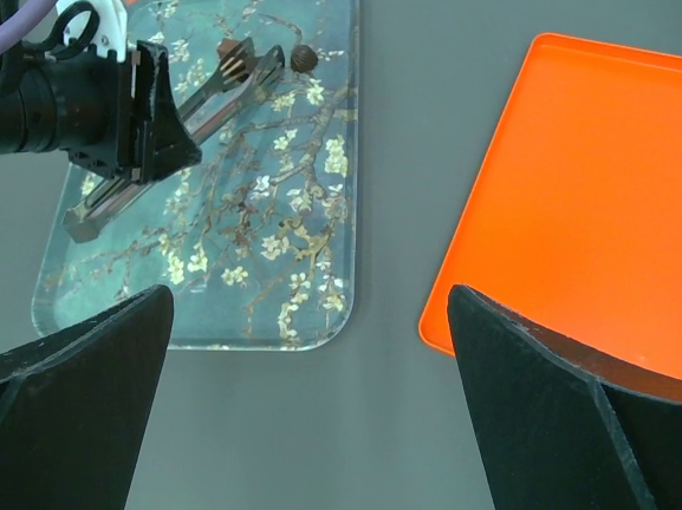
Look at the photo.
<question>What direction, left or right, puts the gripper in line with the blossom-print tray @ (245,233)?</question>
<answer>left</answer>
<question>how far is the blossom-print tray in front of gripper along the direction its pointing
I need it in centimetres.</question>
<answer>19.7 centimetres</answer>
